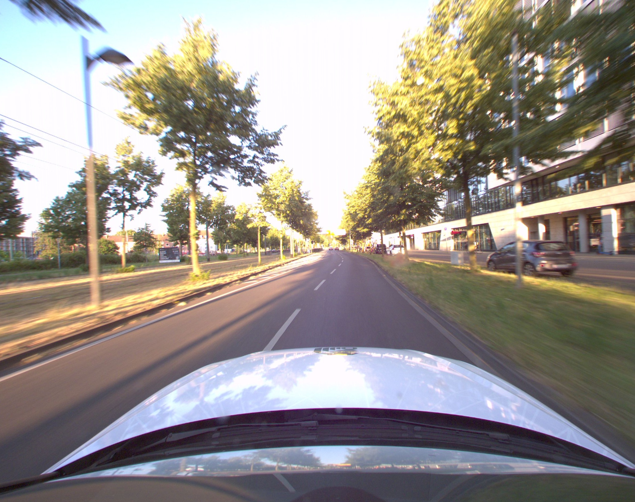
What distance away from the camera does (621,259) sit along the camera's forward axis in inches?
529

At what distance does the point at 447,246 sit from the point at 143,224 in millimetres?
48651

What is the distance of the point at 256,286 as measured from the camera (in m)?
10.5

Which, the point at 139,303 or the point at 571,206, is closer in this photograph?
the point at 139,303

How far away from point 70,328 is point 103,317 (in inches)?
28.9

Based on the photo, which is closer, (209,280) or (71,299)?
(71,299)

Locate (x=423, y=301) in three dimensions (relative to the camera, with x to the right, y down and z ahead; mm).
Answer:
(2548, 1199, 6268)

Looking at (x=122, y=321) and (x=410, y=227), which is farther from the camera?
(x=410, y=227)

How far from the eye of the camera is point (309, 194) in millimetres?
32397

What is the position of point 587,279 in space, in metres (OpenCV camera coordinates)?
(9.40, 0.97, 8.76)

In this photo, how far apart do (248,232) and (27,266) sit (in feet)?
109

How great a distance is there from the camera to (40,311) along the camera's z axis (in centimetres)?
683

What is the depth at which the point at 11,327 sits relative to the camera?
5.25 metres

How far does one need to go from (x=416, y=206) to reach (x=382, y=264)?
15.2 ft

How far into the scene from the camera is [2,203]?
23931 mm

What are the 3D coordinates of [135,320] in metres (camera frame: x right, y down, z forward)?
(-3.84, 1.45, 5.89)

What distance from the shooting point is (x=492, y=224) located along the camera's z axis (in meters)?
30.3

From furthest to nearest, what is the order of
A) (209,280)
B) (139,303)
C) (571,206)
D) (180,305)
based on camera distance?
1. (571,206)
2. (209,280)
3. (180,305)
4. (139,303)

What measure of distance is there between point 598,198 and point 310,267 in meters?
21.0

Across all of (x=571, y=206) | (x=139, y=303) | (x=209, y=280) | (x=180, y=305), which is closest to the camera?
(x=139, y=303)

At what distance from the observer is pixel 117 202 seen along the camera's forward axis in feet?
77.3

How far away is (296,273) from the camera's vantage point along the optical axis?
15.5 metres

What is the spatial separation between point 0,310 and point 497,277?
14262mm
